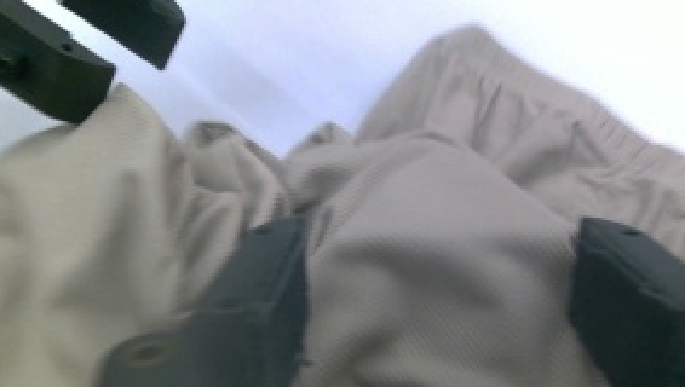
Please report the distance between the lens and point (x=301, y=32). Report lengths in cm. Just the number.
31.5
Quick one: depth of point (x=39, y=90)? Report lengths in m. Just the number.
0.174
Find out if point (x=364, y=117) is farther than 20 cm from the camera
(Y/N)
Y
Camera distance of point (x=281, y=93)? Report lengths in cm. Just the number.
27.6
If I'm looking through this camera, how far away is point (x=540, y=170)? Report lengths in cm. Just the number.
22.3
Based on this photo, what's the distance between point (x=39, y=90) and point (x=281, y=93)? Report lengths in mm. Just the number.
122
